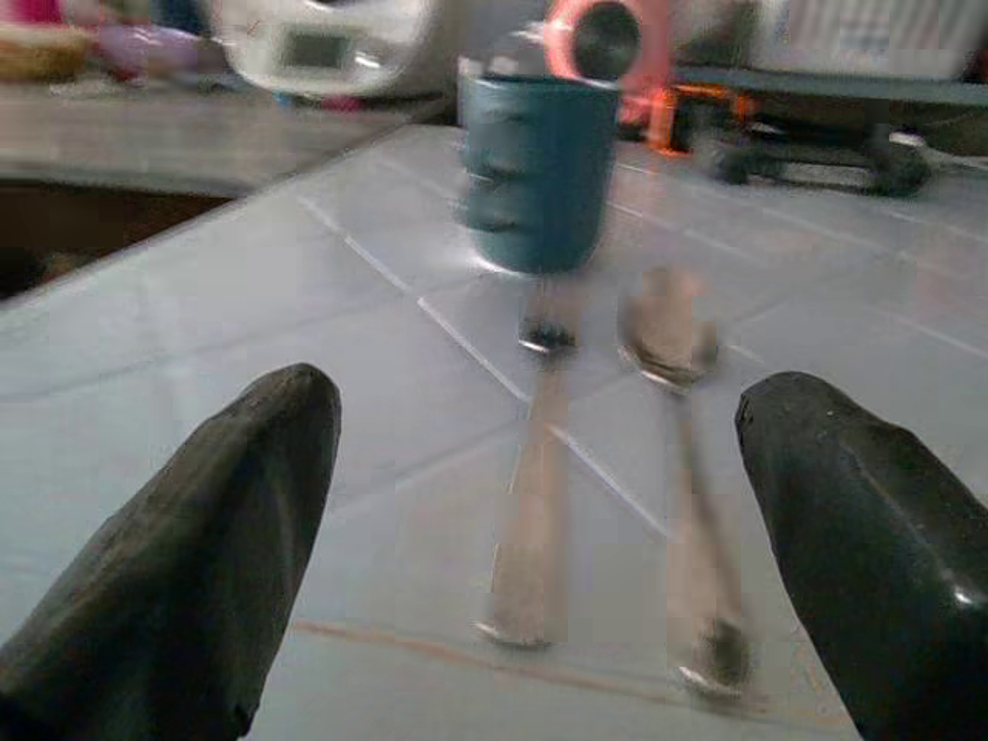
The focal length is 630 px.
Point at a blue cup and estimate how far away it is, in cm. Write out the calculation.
Pixel: (541, 131)
Edges: (468, 172), (608, 177)
Size in pixels = √((608 - 468)² + (177 - 172)²) = 140 px
Actual size ≈ 6.8 cm
Depth = focal length × actual size / size in pixels = 630 × 6.8 / 140 = 30.6 cm
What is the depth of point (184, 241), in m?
0.344
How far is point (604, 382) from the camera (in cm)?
22.9
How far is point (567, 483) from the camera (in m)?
0.176
